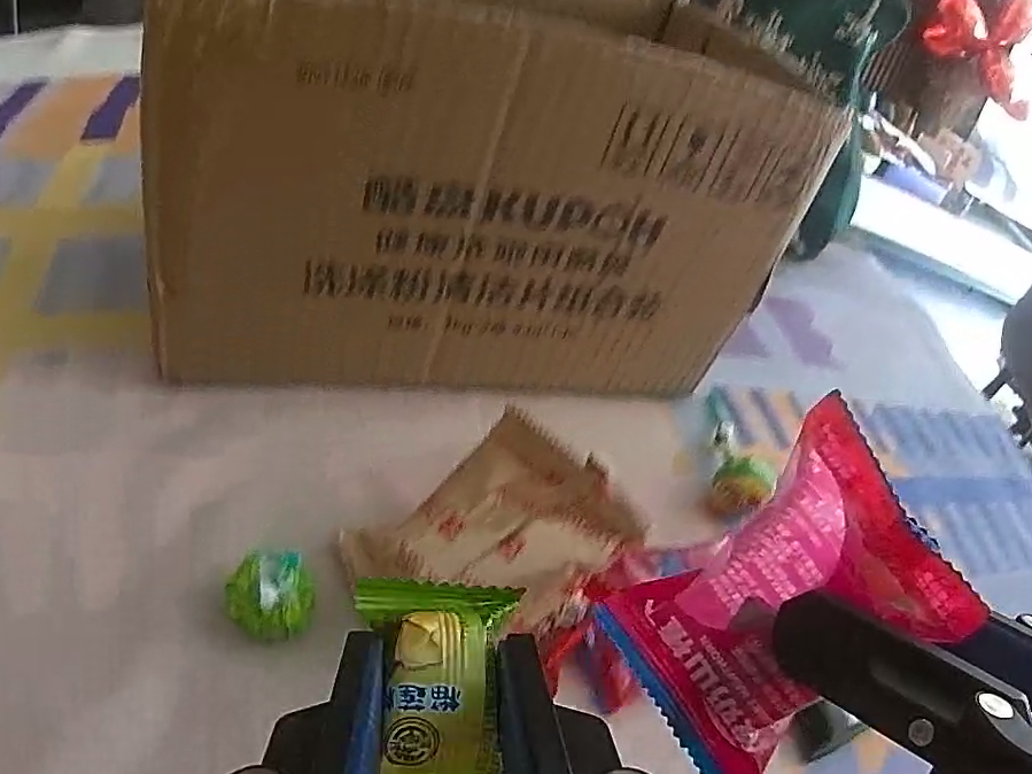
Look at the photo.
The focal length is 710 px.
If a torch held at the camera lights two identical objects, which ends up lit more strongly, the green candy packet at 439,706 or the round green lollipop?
The green candy packet
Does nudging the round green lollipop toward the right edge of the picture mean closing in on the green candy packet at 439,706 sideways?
Yes
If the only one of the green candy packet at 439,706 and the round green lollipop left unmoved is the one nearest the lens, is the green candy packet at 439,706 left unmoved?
Yes
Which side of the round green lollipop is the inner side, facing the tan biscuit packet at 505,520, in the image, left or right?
Right
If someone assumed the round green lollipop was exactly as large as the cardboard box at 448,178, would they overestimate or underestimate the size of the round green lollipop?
Overestimate
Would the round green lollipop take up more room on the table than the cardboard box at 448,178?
No
